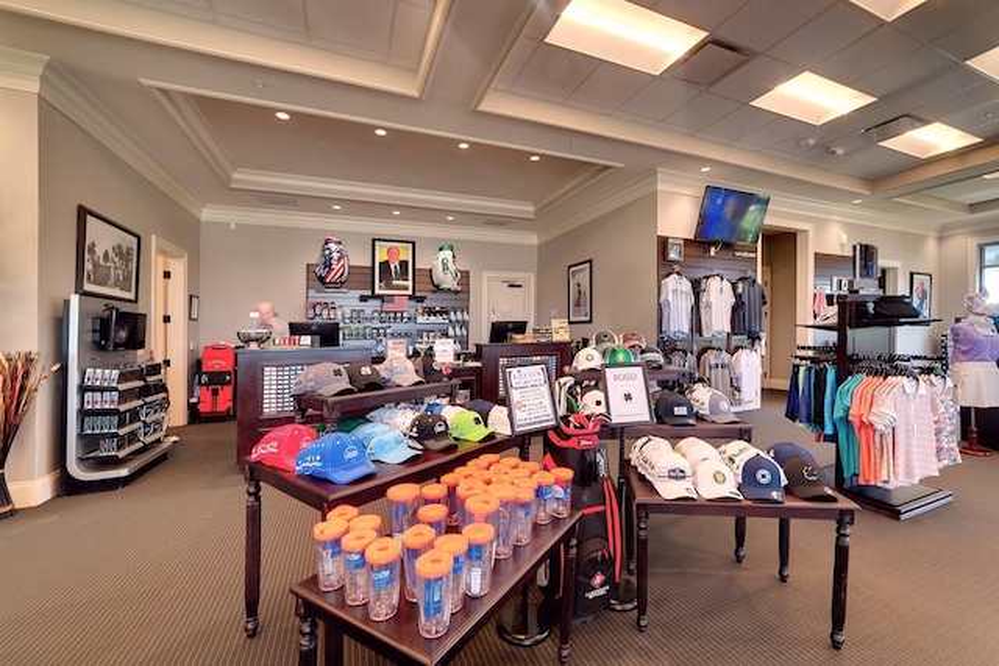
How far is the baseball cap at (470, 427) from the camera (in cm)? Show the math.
Endpoints: (449, 431), (491, 431)
True size ≈ 19.1 cm
Size in the image = 491 − 449 = 42 px
Focal length ≈ 420 px
Distance = focal length × true size / size in the image = 420 × 19.1 / 42 = 191.0 cm
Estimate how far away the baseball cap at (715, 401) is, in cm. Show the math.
Endpoints: (700, 383), (720, 423)
True size ≈ 25.1 cm
Size in the image = √((720 − 700)² + (423 − 383)²) = 45 px
Distance = focal length × true size / size in the image = 420 × 25.1 / 45 = 234.3 cm
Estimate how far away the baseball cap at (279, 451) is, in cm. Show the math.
Endpoints: (249, 459), (318, 433)
True size ≈ 28.4 cm
Size in the image = √((318 − 249)² + (459 − 433)²) = 74 px
Distance = focal length × true size / size in the image = 420 × 28.4 / 74 = 161.2 cm
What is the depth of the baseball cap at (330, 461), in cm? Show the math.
Endpoints: (295, 459), (377, 469)
True size ≈ 28.5 cm
Size in the image = √((377 − 295)² + (469 − 459)²) = 83 px
Distance = focal length × true size / size in the image = 420 × 28.5 / 83 = 144.2 cm
